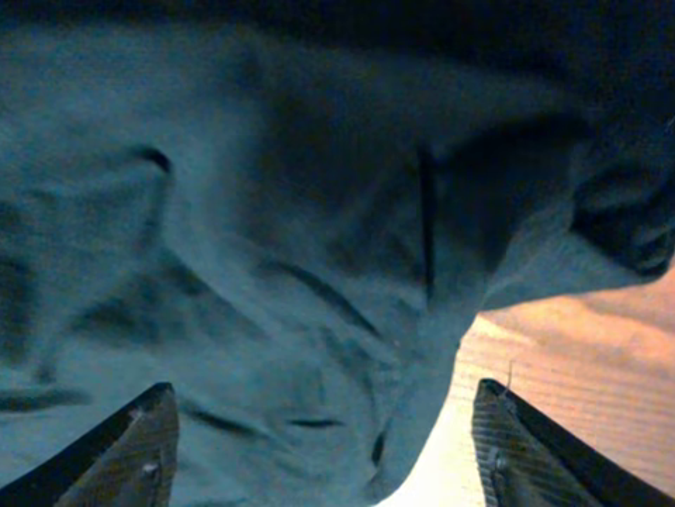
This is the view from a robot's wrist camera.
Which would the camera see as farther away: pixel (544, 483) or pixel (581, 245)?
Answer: Pixel (581, 245)
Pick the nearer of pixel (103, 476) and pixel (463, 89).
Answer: Pixel (103, 476)
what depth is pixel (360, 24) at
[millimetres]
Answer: 152 millimetres
